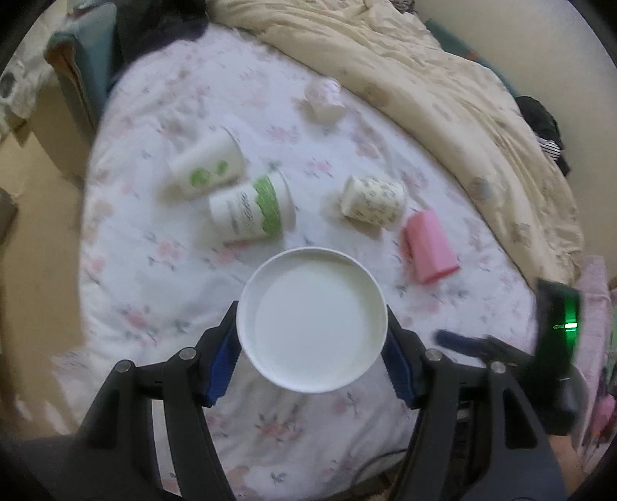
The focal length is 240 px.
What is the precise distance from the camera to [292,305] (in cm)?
8.6

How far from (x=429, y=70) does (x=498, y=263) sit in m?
0.66

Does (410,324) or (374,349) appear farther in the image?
(410,324)

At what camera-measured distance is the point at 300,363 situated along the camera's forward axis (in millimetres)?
77

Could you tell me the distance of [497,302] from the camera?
337 millimetres

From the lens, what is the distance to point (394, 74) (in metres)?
0.41

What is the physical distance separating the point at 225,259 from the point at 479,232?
458 millimetres

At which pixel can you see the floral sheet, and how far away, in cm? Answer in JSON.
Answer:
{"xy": [154, 247], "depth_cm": 23.4}

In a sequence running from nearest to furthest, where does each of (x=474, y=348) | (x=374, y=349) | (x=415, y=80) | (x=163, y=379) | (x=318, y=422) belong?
(x=163, y=379)
(x=374, y=349)
(x=474, y=348)
(x=318, y=422)
(x=415, y=80)

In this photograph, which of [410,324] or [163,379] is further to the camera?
[410,324]

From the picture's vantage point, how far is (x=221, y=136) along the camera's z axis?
0.787ft

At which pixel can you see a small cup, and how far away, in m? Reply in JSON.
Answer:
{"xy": [324, 98], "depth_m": 0.350}

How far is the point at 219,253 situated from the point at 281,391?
16.9cm

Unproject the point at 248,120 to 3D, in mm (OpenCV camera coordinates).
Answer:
(-102, -211, 344)

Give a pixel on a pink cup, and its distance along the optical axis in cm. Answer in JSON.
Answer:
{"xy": [428, 249], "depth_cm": 29.6}

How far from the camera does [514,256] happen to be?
0.39 metres

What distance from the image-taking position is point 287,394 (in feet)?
0.72

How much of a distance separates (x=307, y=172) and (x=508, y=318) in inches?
18.14

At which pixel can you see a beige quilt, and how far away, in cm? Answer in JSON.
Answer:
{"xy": [444, 89], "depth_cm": 51.9}

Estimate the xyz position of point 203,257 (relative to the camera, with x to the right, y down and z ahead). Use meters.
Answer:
(-0.120, 0.011, 0.250)

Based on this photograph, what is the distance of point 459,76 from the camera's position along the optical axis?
0.56 meters

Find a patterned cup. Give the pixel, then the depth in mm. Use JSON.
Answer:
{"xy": [374, 202], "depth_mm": 284}
